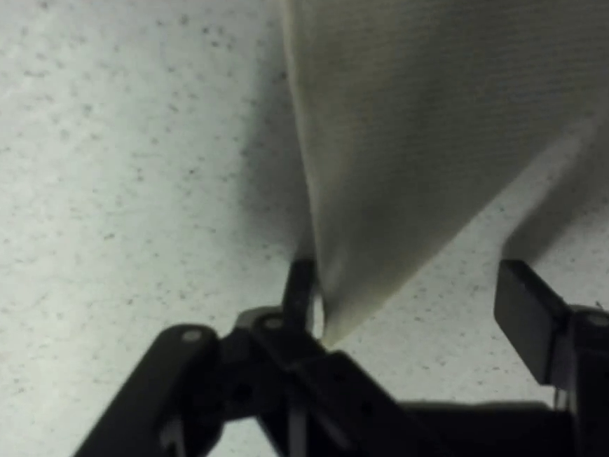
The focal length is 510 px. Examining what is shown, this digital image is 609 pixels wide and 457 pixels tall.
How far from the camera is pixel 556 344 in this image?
0.424ft

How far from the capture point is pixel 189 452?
104mm

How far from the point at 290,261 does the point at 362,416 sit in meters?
0.080

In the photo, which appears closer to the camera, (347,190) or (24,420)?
(347,190)

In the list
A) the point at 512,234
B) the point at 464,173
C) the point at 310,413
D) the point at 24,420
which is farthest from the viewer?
the point at 24,420

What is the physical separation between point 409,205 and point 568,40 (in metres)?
0.056

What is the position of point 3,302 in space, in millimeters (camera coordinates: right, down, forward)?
(-94, 23, 161)

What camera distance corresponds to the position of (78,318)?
168 millimetres

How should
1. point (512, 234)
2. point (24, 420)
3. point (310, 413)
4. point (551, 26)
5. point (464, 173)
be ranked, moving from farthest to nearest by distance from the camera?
point (24, 420), point (512, 234), point (464, 173), point (551, 26), point (310, 413)

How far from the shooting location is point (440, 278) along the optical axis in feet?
0.564

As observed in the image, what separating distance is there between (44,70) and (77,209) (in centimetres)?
3.9

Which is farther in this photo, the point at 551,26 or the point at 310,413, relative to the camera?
the point at 551,26

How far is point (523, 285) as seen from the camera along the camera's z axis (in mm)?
145

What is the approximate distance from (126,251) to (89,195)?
21 mm

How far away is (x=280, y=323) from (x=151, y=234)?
0.053 m

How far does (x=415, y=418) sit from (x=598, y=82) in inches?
3.88

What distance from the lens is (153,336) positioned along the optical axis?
177 millimetres

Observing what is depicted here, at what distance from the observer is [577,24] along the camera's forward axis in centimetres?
12.0

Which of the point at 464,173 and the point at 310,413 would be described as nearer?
the point at 310,413

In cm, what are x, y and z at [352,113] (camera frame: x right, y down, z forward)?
(1.2, -2.9, 12.8)

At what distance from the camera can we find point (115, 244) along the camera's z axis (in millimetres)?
152

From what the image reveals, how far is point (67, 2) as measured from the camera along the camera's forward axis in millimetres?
111

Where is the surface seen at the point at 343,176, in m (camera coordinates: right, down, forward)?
(0.010, -0.014, 0.138)
